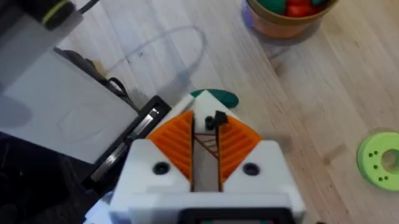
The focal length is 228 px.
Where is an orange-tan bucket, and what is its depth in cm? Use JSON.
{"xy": [287, 23], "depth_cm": 31.8}
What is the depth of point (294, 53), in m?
0.398
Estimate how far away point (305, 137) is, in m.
0.382
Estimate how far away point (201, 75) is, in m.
0.405
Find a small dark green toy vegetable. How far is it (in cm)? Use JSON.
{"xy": [228, 99], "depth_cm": 37.0}
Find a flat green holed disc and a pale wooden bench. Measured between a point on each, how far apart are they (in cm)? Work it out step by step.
Flat green holed disc: pixel (380, 158), depth ~ 35.2 cm
Pale wooden bench: pixel (324, 99), depth ~ 38.6 cm
Difference in the image plane ~ 11.5 cm
Depth difference = 38.6 - 35.2 = 3.4 cm
Distance = sqrt(difference in the image plane**2 + depth difference**2) = sqrt(11.5**2 + 3.4**2) = 12.0 cm
